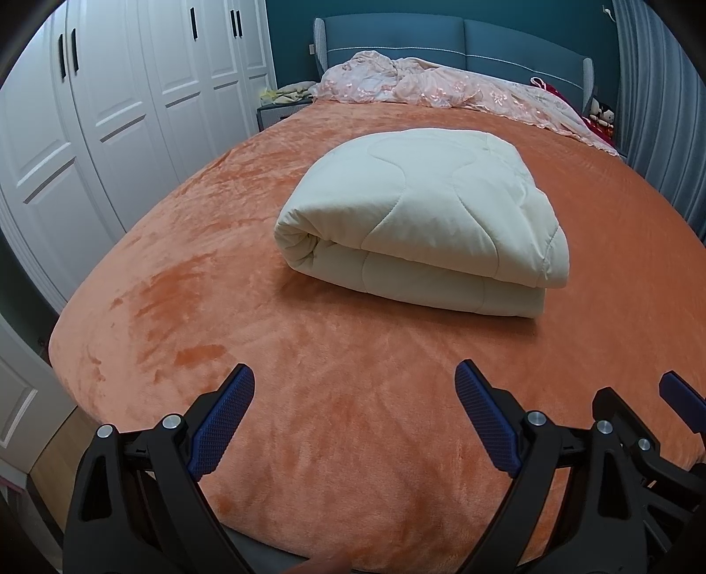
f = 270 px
Tell me how far into the scene the spot at pixel (138, 363) sits, measured from the camera. Give it in m.
0.201 m.

Which one is less deep in the scene, the spot at pixel (405, 90) or the spot at pixel (283, 151)?
The spot at pixel (283, 151).

For this image, is the spot at pixel (276, 301) less than 0.54 m away from the camera? Yes or no?
Yes.

Camera-to-spot at pixel (478, 413) range in m?
0.086 m.

Give the depth of the spot at pixel (355, 136) relative to the camera. Give it in m.
0.651 m.

What's the camera depth reading for the spot at pixel (144, 206) in m?
0.919 m.

